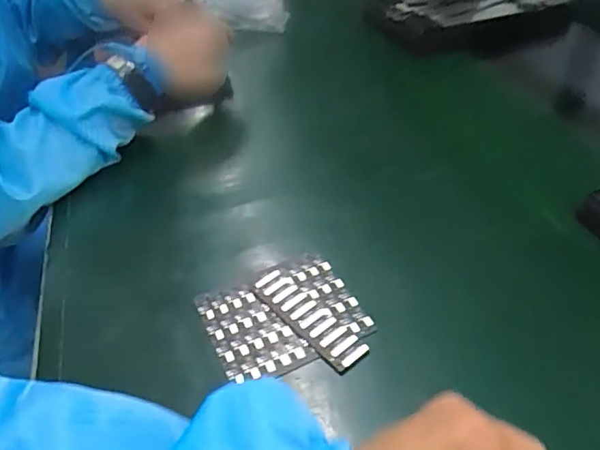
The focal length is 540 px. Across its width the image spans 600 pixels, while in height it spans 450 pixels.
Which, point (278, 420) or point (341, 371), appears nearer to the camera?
point (278, 420)

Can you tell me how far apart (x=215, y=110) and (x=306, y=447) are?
0.45m

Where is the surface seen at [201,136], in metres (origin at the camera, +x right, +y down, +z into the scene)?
(-0.111, -0.099, 0.602)

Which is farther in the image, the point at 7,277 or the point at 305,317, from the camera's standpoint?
the point at 7,277

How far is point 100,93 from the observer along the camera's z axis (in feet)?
1.64

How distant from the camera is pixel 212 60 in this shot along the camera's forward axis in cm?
85.9

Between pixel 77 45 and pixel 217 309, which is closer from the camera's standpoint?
pixel 217 309

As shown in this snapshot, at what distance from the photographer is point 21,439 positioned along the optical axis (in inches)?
9.48

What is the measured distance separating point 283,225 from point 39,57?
1.903ft

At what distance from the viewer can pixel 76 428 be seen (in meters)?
0.25

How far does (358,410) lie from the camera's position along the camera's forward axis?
1.035ft

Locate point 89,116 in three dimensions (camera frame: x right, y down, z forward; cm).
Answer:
(-19.6, -10.2, 50.1)

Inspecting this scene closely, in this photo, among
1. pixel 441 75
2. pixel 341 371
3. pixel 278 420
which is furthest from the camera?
pixel 441 75

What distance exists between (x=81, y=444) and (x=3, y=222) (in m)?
0.31

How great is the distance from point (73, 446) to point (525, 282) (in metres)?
0.29

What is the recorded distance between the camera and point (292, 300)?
1.227ft

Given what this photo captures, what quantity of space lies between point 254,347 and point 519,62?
59.3 centimetres

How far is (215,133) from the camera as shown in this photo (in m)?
0.60

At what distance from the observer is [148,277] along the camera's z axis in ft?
1.31

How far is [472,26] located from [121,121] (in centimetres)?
46.4

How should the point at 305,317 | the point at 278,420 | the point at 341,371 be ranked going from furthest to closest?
the point at 305,317 > the point at 341,371 > the point at 278,420

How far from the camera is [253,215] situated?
0.49m

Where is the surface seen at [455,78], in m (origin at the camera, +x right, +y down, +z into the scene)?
(0.207, -0.195, 0.711)
